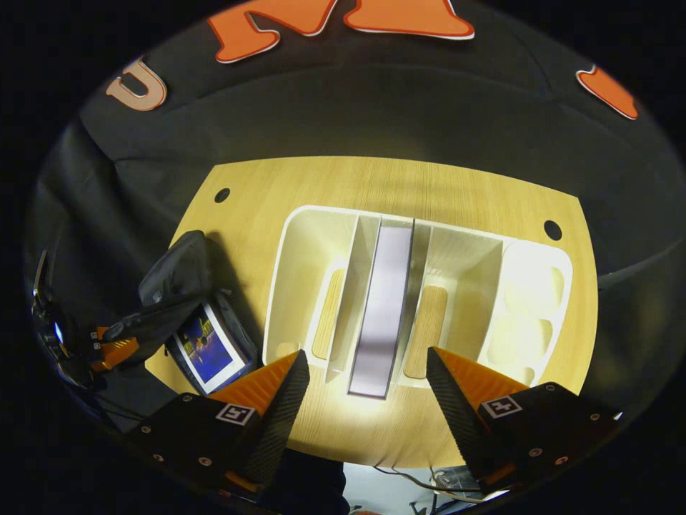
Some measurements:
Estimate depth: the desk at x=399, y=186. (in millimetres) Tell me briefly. From the lens, the desk at x=399, y=186 is about 460 millimetres away.
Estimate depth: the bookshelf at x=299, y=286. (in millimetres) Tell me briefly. From the lens, the bookshelf at x=299, y=286 is about 343 millimetres away.
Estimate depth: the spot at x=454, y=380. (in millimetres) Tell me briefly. From the lens, the spot at x=454, y=380 is about 89 millimetres away.
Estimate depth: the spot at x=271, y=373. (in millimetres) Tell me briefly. From the lens, the spot at x=271, y=373 is about 110 millimetres away.
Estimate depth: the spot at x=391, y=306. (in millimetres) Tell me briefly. From the lens, the spot at x=391, y=306 is about 166 millimetres away.
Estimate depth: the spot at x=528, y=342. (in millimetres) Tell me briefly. From the lens, the spot at x=528, y=342 is about 179 millimetres away.
